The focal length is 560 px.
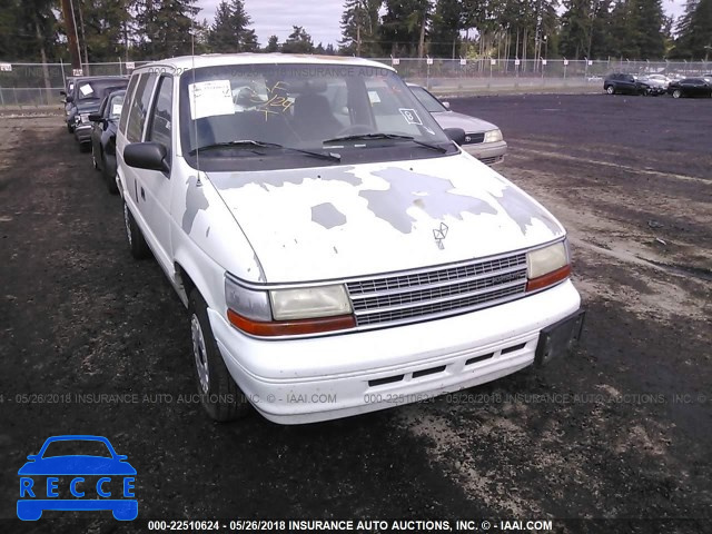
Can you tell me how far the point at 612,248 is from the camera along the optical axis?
6035 mm

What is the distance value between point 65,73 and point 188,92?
29.9m

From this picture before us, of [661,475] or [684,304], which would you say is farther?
[684,304]

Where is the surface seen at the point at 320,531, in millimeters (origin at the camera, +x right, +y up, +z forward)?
(-152, -1143, 2414)

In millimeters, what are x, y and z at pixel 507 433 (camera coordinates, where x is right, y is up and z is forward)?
(828, -907, 3045)

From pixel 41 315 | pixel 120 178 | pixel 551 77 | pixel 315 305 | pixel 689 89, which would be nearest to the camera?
pixel 315 305

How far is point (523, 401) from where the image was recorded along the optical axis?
3.34 metres

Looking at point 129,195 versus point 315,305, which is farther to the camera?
point 129,195

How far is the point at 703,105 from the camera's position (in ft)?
100

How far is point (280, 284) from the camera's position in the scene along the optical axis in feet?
8.00

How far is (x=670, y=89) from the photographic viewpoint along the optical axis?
3931 cm

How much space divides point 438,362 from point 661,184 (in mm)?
8375

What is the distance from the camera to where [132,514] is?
8.25ft

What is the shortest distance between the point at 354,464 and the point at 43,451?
1613 mm

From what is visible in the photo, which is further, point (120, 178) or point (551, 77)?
point (551, 77)

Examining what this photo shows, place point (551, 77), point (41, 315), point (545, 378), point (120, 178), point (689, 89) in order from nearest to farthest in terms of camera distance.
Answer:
point (545, 378) → point (41, 315) → point (120, 178) → point (689, 89) → point (551, 77)

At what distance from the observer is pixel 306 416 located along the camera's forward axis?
8.38ft

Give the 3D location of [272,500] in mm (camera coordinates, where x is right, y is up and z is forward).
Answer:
(-387, -1075, 2574)

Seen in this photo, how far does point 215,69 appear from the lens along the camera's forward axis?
147 inches

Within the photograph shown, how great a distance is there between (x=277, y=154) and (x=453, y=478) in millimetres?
2072

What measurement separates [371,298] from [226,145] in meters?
1.49

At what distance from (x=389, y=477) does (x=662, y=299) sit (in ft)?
10.6

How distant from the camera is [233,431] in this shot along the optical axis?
3.06 metres
